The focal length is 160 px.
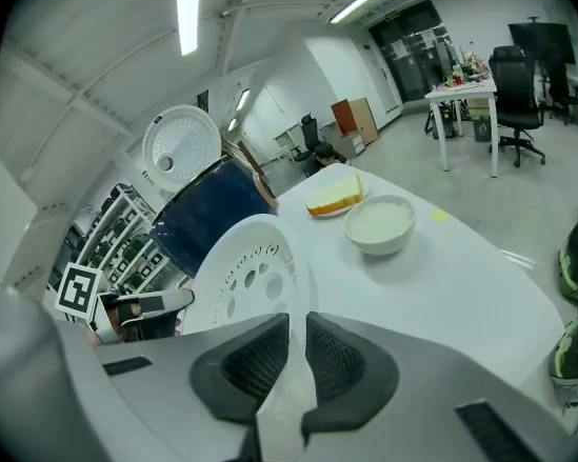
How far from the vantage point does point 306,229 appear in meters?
0.357

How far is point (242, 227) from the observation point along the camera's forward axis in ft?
0.602

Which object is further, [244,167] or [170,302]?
[244,167]

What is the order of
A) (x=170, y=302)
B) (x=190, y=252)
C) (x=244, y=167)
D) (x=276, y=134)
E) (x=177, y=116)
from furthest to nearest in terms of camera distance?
(x=276, y=134) → (x=177, y=116) → (x=244, y=167) → (x=190, y=252) → (x=170, y=302)

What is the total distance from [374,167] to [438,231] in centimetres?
226.8

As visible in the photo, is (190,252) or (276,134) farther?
(276,134)

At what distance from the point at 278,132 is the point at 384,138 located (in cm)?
299.9

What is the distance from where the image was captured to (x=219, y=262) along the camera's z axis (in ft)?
0.655

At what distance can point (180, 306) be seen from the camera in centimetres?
18.2

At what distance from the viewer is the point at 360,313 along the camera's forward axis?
162 millimetres

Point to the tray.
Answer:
(243, 273)

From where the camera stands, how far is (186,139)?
0.406 meters

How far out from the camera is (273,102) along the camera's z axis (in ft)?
11.702

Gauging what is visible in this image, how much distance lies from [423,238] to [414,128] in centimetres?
360.6

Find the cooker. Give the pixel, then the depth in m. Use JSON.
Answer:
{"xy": [212, 220], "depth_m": 0.262}

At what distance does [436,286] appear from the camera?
0.127m

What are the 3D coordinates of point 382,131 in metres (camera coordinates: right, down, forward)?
(2.129, -2.330, 2.974)

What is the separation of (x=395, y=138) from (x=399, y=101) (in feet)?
6.988

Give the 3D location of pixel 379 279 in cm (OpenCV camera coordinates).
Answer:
(11.4, 6.1, 17.8)
